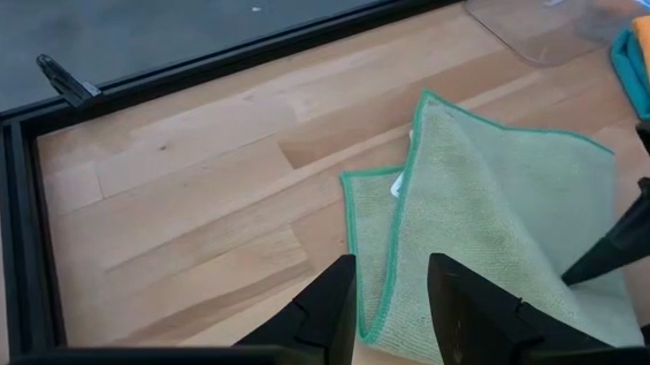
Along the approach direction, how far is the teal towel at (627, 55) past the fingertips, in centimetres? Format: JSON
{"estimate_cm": 33.6}

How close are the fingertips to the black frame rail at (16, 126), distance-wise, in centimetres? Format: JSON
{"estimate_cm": 37.4}

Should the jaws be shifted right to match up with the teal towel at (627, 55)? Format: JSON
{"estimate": true}

